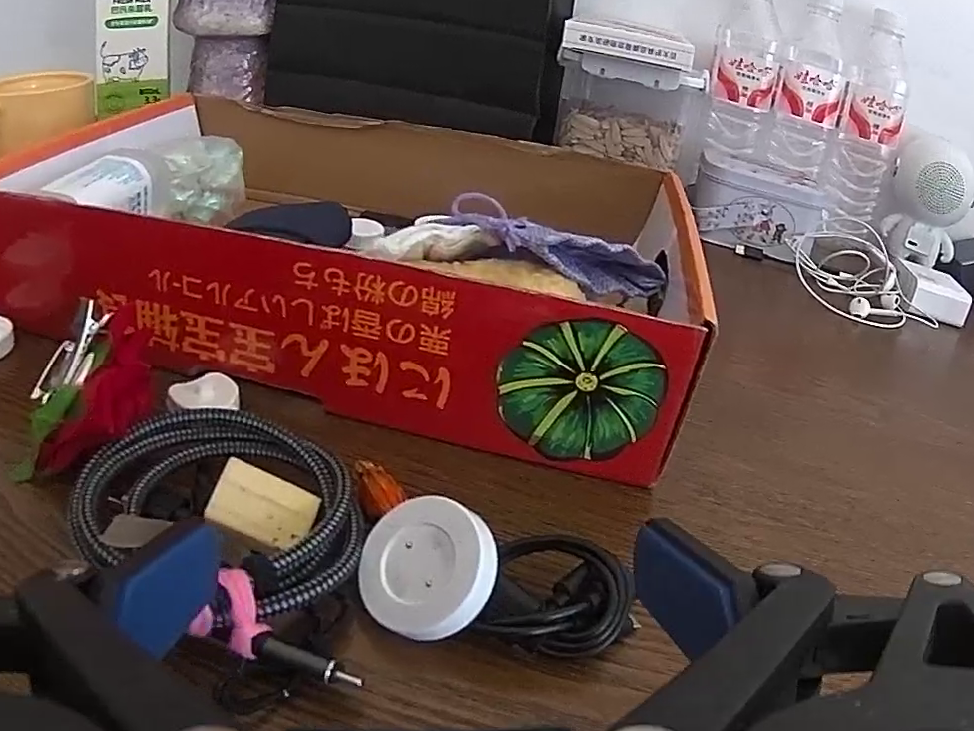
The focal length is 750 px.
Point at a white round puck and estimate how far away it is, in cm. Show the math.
Location: (430, 562)
Opposite edges: (393, 631), (463, 506)
Size in the image = √((463 − 393)² + (631 − 506)²) = 143 px
True size ≈ 4.0 cm
Distance from the camera = focal length × true size ÷ size in the image = 750 × 4.0 ÷ 143 = 21.0 cm
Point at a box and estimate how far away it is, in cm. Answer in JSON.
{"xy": [397, 346], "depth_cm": 26.8}
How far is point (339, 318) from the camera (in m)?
0.27
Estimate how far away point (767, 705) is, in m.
0.07
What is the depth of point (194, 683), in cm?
17.9
